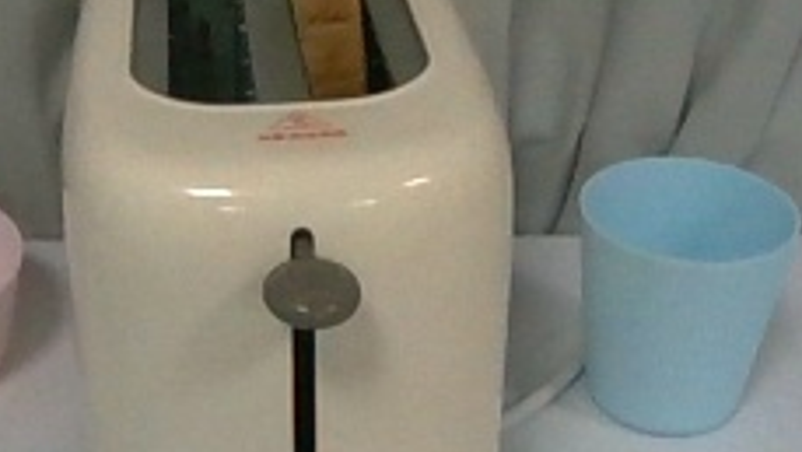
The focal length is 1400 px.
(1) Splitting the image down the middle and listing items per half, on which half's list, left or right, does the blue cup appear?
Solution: right
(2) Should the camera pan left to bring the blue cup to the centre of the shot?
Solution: no
